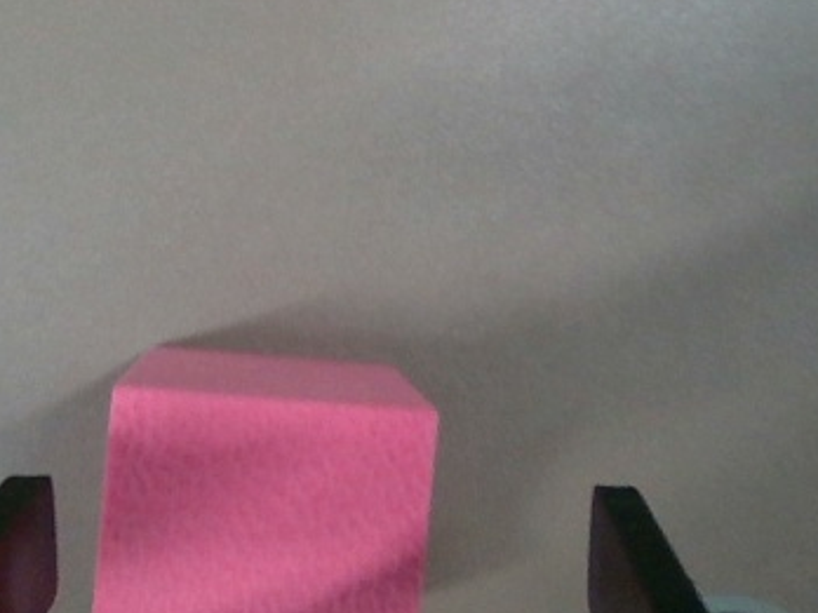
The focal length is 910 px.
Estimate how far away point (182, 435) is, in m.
0.158
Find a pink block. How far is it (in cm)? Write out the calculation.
Position in the image: (266, 494)
Endpoints: (101, 533), (424, 564)
Size in pixels = sqrt((424 - 101)**2 + (564 - 533)**2) = 324 px
Real size ~ 5.6 cm
Depth = focal length * real size / size in pixels = 910 * 5.6 / 324 = 15.7 cm
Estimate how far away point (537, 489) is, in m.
0.224
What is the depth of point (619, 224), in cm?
22.9
